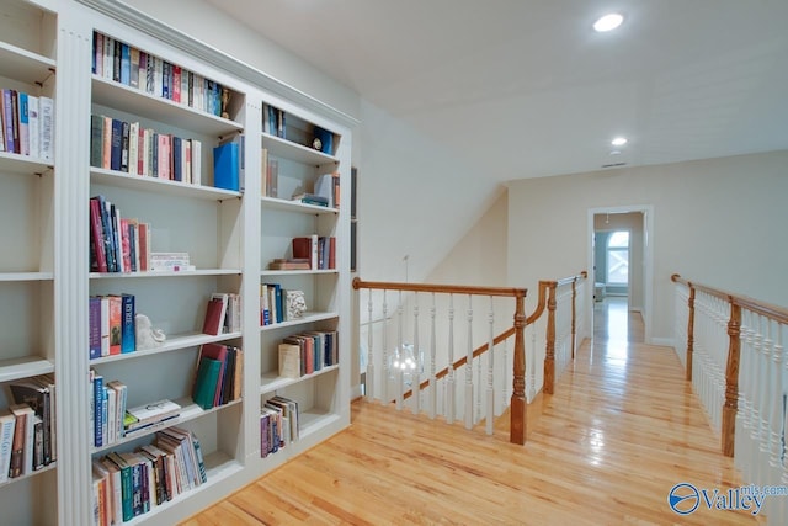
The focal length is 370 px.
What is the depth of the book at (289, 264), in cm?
233.7
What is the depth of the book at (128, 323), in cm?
155.4
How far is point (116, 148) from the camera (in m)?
1.523
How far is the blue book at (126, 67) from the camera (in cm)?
156.5
